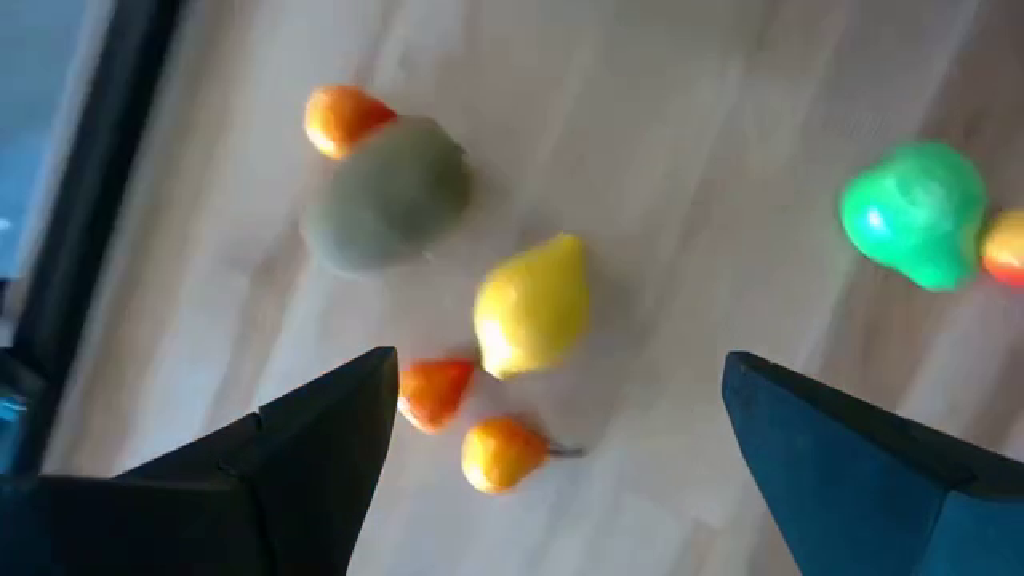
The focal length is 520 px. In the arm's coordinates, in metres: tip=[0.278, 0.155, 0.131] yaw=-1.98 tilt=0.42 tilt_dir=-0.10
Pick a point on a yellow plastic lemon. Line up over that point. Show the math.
Yellow plastic lemon: at (532, 303)
Going straight down, the gripper lands at: (576, 349)
Gap right in the image: about -0.016 m
Gap up in the image: about 0.019 m
Image right, in the arm's axes = (cos(yaw), sin(yaw)) = (cos(-1.98), sin(-1.98)) = (-0.398, -0.917)
Image up, in the arm's axes = (-sin(yaw), cos(yaw)) = (0.917, -0.398)
Move = gap right * image right + gap up * image up = -0.016 * (-0.398, -0.917) + 0.019 * (0.917, -0.398) = (0.024, 0.007) m
New position = tip + move = (0.278, 0.155) + (0.024, 0.007) = (0.302, 0.162) m
Distance to move = sqrt(0.024^2 + 0.007^2) = 0.025 m
Lined up already (within 0.02 m)? 0.025 >= 0.02, so no
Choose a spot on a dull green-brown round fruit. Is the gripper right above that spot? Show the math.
Dull green-brown round fruit: at (386, 216)
Going straight down, the gripper lands at: (576, 349)
Gap right in the image: about -0.068 m
Gap up in the image: about 0.051 m
Image right, in the arm's axes = (cos(yaw), sin(yaw)) = (cos(-1.98), sin(-1.98)) = (-0.398, -0.917)
Image up, in the arm's axes = (-sin(yaw), cos(yaw)) = (0.917, -0.398)
Move = gap right * image right + gap up * image up = -0.068 * (-0.398, -0.917) + 0.051 * (0.917, -0.398) = (0.074, 0.042) m
New position = tip + move = (0.278, 0.155) + (0.074, 0.042) = (0.352, 0.197) m
Distance to move = sqrt(0.074^2 + 0.042^2) = 0.085 m
Lined up (within 0.02 m)? 0.085 >= 0.02, so no
